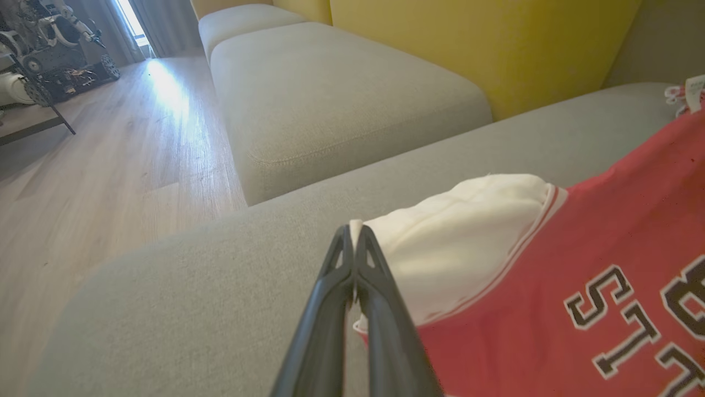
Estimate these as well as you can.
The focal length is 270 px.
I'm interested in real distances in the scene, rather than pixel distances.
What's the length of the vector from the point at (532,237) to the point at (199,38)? About 142.9 inches
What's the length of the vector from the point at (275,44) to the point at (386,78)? About 22.2 inches
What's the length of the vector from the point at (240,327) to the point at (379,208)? About 6.8 inches
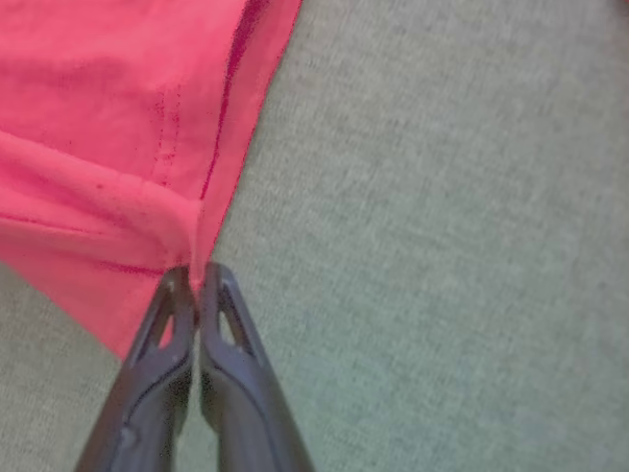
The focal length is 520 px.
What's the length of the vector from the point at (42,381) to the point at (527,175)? About 6.0 inches
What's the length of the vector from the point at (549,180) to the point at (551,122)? About 0.6 inches
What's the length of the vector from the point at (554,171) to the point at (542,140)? About 0.4 inches
